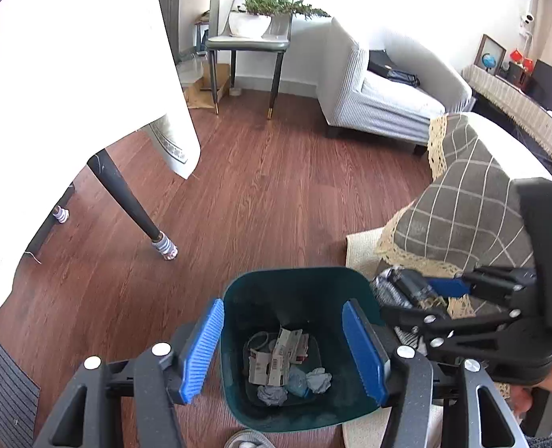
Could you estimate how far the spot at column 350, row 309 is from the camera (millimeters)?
105
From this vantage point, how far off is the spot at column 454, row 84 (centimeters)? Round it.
83
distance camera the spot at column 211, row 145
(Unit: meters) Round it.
1.02
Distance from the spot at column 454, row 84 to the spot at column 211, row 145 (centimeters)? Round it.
123
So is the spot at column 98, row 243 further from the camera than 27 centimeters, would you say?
yes
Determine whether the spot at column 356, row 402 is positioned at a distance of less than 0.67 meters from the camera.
yes
